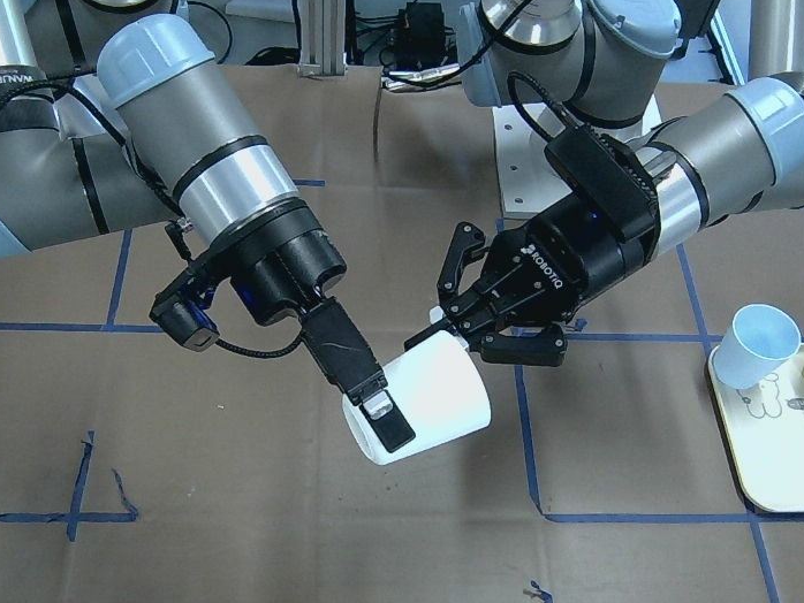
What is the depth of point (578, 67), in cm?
94.4
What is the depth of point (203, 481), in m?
0.866
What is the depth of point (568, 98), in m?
0.988
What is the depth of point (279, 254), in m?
0.524
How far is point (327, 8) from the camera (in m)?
1.101
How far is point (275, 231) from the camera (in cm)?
52.4
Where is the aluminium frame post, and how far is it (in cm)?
(323, 0), 109.1 cm
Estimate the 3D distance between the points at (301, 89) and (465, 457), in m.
0.620
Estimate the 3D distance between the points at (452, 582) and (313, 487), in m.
0.178
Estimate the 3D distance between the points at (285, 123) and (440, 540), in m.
0.653
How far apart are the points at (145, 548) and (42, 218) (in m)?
0.367
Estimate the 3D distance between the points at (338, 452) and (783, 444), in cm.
51.1
